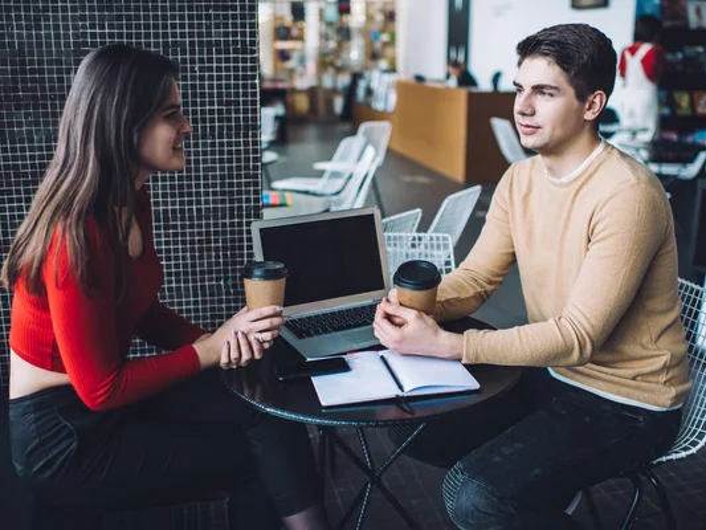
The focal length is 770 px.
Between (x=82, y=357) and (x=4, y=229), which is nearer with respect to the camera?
(x=82, y=357)

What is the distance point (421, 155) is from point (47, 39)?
7.67 m

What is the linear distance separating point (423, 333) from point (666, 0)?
24.8 feet

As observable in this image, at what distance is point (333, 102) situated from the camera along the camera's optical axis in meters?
16.7

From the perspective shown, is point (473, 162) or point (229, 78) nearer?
point (229, 78)

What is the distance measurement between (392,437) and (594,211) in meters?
0.83

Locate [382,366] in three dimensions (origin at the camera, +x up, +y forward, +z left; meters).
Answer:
(-0.22, 1.64, -0.06)

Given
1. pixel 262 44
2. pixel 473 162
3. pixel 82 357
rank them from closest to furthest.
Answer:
pixel 82 357
pixel 473 162
pixel 262 44

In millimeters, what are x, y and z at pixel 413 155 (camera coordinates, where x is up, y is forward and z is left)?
(1476, 10420, -823)

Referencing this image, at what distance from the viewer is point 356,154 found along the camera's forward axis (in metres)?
5.84

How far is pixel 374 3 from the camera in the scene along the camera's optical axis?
54.0ft

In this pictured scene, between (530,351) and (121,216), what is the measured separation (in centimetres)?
88

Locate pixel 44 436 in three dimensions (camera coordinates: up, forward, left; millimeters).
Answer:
(-341, 1535, 613)

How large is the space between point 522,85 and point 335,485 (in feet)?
4.78

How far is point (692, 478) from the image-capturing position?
2.64 metres

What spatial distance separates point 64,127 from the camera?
1477mm

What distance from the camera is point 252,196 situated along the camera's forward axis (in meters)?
2.83

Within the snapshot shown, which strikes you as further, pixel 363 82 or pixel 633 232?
pixel 363 82

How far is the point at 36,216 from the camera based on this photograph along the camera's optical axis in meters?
1.47

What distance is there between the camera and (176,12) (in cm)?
265

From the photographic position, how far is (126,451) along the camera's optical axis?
1562mm

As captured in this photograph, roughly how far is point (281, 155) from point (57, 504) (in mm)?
9280

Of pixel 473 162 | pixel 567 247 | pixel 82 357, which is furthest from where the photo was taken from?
pixel 473 162
